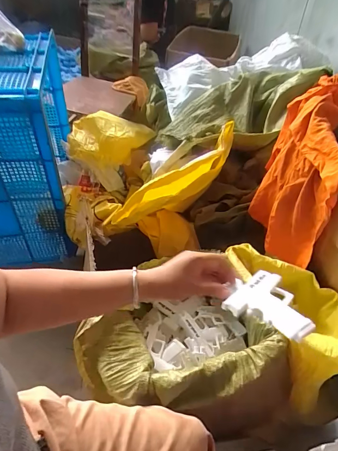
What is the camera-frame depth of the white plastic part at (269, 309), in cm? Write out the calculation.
Edges: (229, 295), (314, 329)
Physical size across the line of sight ≈ 13.4 cm
Apparent size = √((314 - 229)² + (329 - 295)²) = 92 px
Focal length ≈ 310 px
Distance from the camera = focal length · physical size / apparent size = 310 · 13.4 / 92 = 45.2 cm
